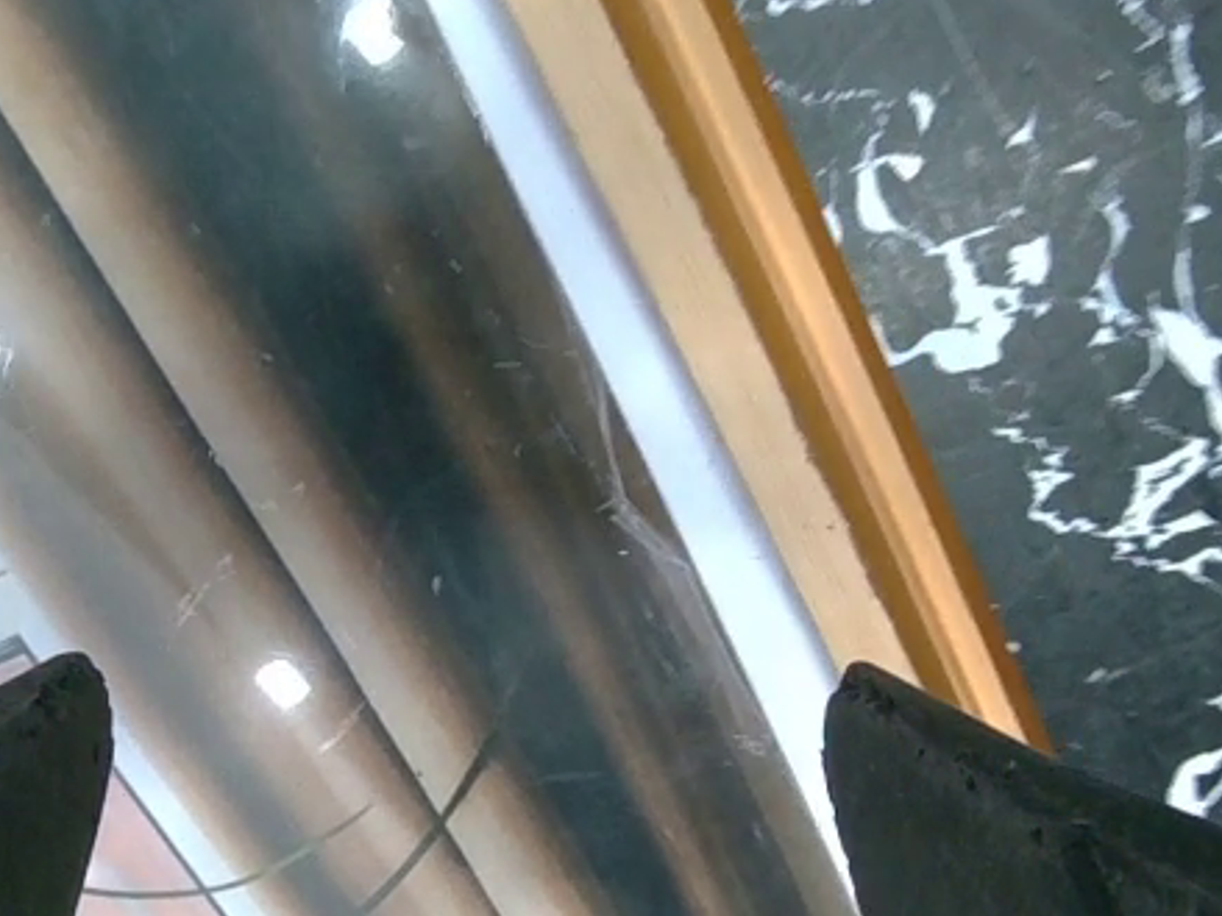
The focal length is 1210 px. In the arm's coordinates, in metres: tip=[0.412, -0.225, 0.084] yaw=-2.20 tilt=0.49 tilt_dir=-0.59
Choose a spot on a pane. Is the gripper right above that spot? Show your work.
Pane: at (40, 329)
Where the gripper would land: (475, 507)
Offset right in the image: about -0.070 m
Offset up in the image: about 0.030 m
Image right, in the arm's axes = (cos(yaw), sin(yaw)) = (cos(-2.20), sin(-2.20)) = (-0.589, -0.808)
Image up, in the arm's axes = (-sin(yaw), cos(yaw)) = (0.808, -0.589)
Move = offset right * image right + offset up * image up = -0.070 * (-0.589, -0.808) + 0.030 * (0.808, -0.589) = (0.065, 0.039) m
New position = tip + move = (0.412, -0.225) + (0.065, 0.039) = (0.477, -0.186) m
Length of the move = sqrt(0.065^2 + 0.039^2) = 0.076 m
Lined up (within 0.02 m)? 0.076 >= 0.02, so no
